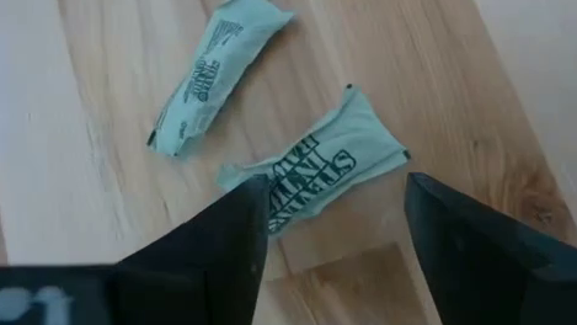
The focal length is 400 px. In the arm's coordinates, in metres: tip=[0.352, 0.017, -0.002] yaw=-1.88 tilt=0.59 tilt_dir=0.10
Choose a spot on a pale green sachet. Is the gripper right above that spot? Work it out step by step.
Pale green sachet: at (246, 20)
Going straight down, the gripper lands at: (342, 191)
Error right in the picture ≈ -0.028 m
Error up in the picture ≈ 0.053 m
Picture right, in the arm's axes = (cos(yaw), sin(yaw)) = (cos(-1.88), sin(-1.88)) = (-0.304, -0.953)
Picture up, in the arm's axes = (-sin(yaw), cos(yaw)) = (0.953, -0.304)
Move = error right × picture right + error up × picture up = -0.028 × (-0.304, -0.953) + 0.053 × (0.953, -0.304) = (0.059, 0.011) m
New position = tip + move = (0.352, 0.017) + (0.059, 0.011) = (0.411, 0.028) m
Length of the move = √(0.059² + 0.011²) = 0.060 m
Lined up (within 0.02 m)? 0.060 ≥ 0.02, so no
